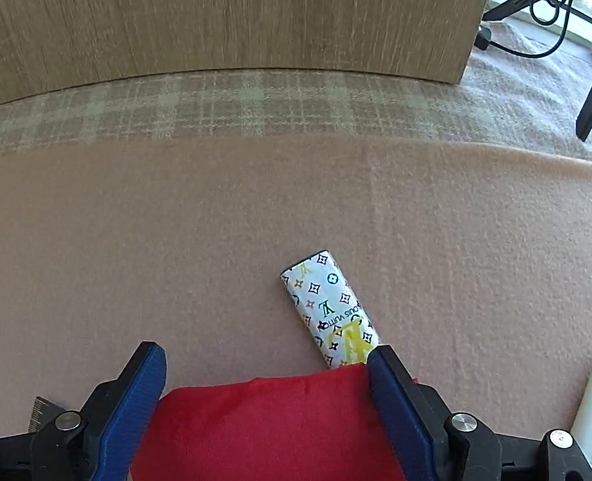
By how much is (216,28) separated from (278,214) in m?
0.100

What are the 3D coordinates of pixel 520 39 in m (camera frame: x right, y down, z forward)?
(0.193, -0.169, 0.229)

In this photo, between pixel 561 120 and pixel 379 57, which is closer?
pixel 379 57

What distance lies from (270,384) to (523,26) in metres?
0.357

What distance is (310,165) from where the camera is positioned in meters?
0.165

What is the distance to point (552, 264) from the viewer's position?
153 mm

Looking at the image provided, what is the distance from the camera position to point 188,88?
18.2 cm

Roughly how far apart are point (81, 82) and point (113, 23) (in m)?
0.045

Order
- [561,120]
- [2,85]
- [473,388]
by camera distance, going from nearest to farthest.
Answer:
[473,388], [2,85], [561,120]

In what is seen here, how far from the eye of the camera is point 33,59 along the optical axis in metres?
0.148

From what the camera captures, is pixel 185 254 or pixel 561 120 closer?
pixel 185 254

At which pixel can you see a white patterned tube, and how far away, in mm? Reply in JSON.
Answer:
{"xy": [332, 309], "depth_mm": 135}

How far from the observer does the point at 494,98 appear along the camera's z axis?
197 mm

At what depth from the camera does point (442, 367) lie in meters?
0.133

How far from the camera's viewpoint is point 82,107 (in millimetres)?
176

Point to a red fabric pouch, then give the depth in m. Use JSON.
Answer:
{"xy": [276, 468], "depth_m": 0.088}

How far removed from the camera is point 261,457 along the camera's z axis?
90mm

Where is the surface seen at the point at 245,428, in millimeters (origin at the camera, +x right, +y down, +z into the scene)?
(-14, 55, 95)

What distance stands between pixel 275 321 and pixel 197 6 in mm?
150
